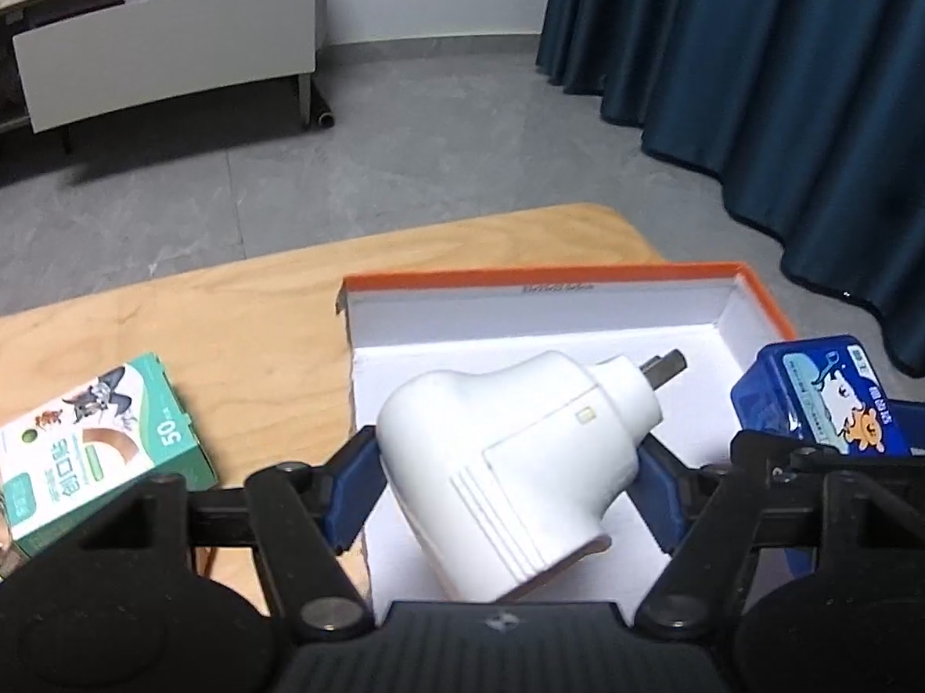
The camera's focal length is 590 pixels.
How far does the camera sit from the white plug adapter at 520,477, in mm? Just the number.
116
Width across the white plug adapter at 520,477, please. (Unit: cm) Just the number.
5.6
